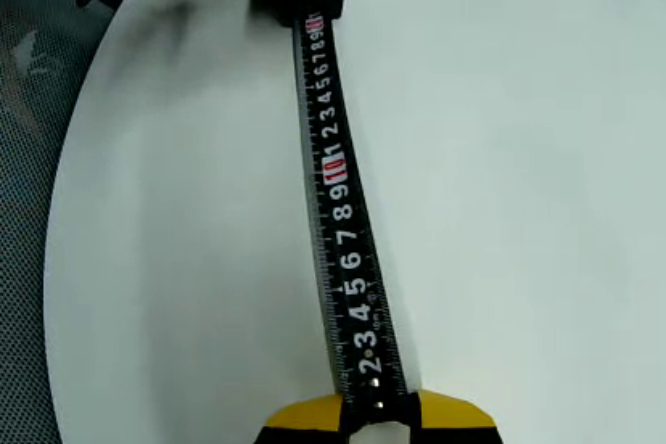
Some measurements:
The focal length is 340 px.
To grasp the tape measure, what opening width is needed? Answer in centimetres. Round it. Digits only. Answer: 2
